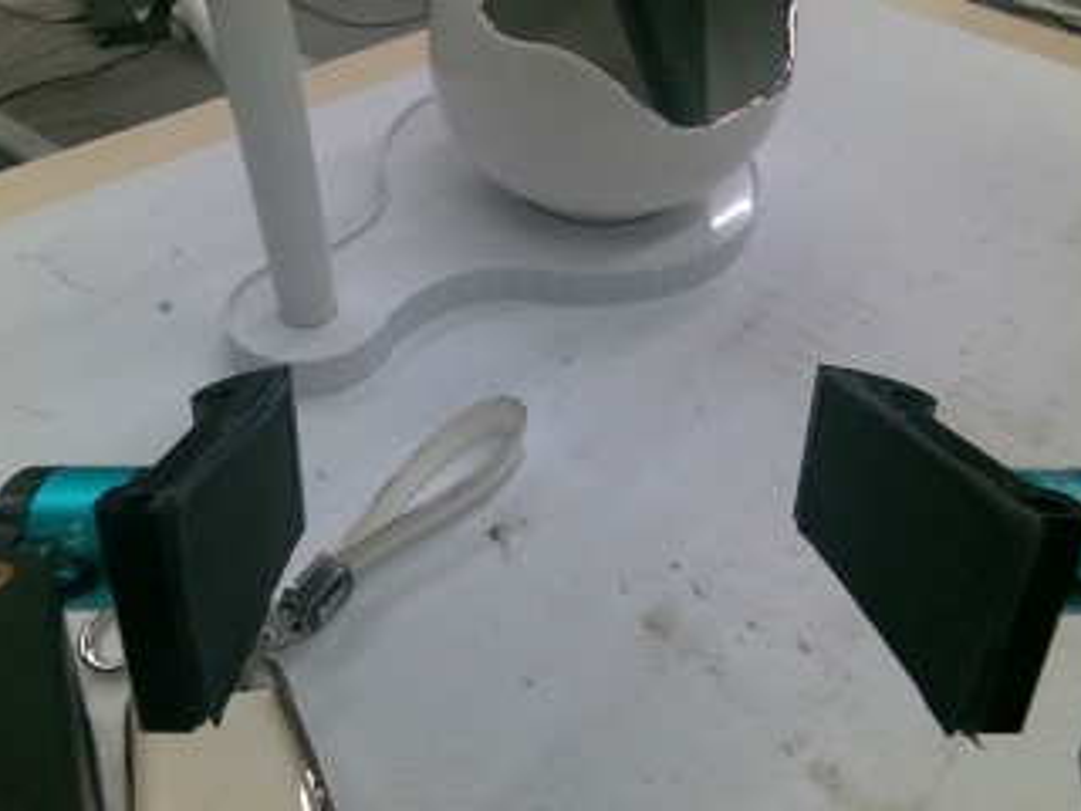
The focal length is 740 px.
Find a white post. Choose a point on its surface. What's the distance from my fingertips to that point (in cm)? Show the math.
Where the fingertips would meet: at (549, 454), depth: about 11.4 cm
White post: at (255, 35), depth: about 18.3 cm
Ahead = object depth - fingertip depth = 18.3 - 11.4 = 6.9 cm
Right of the fingertips: about -6.8 cm
Down from the fingertips: about -10.0 cm
Straight-line distance = sqrt(ahead^2 + right^2 + down^2) = sqrt(6.9^2 + (-6.8)^2 + (-10.0)^2) = 13.9 cm
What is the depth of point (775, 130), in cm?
37.6
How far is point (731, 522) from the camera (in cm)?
22.0
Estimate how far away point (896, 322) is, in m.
0.28
